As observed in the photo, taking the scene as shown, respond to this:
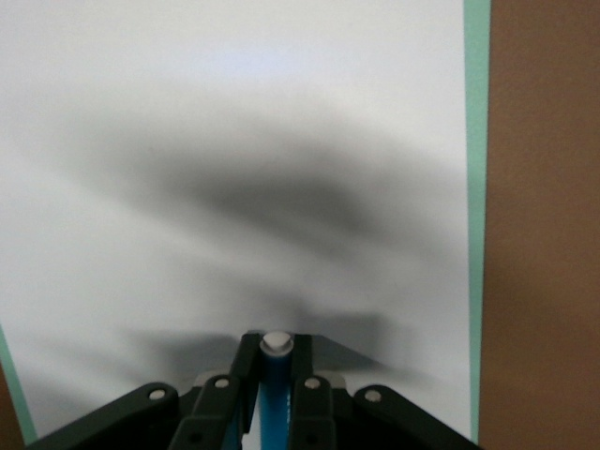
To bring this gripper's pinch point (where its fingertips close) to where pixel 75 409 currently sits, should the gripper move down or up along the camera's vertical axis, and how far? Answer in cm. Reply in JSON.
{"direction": "down", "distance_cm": 2.8}

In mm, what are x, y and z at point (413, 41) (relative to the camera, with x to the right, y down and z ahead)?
(42, -69, 135)

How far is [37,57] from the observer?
0.454ft

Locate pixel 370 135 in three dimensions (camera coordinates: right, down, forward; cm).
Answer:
(2.7, -3.6, 14.3)

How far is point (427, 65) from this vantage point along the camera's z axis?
137mm

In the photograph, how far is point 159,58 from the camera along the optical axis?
0.138 meters

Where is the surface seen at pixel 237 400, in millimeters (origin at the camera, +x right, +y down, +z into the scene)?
(-20, 54, 113)

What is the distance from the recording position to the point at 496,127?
143mm

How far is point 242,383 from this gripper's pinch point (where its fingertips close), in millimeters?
43

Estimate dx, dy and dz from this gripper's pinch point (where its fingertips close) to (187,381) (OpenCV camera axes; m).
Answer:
(-0.043, 0.012, 0.005)

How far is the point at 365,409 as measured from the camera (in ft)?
0.344

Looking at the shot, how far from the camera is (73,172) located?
148mm

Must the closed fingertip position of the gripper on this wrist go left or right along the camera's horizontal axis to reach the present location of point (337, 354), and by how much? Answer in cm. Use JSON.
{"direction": "right", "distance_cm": 2.7}

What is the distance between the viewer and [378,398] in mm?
108

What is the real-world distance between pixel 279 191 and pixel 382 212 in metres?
0.043

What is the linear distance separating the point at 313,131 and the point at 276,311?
0.079 m

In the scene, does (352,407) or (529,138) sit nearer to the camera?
(352,407)

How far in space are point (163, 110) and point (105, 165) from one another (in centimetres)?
3.4

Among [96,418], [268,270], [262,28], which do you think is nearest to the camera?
[96,418]

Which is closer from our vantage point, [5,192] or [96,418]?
[96,418]

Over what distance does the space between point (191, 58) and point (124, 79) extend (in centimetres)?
2.8

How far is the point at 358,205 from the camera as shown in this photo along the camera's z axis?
0.489ft

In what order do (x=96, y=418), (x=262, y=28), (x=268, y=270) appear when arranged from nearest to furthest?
1. (x=96, y=418)
2. (x=262, y=28)
3. (x=268, y=270)

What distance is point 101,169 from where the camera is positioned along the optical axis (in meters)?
0.147

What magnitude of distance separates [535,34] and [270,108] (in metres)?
0.104

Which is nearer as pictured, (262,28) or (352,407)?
(352,407)

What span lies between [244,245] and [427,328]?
3.49 inches
